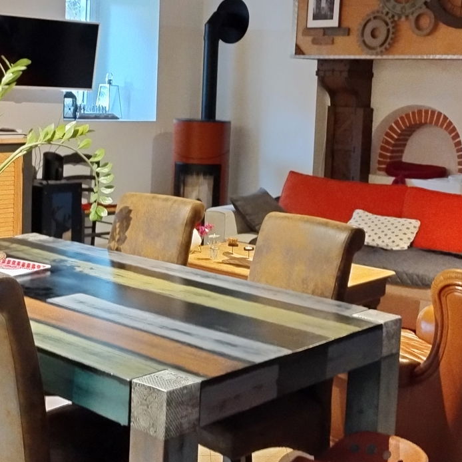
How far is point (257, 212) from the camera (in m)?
6.338
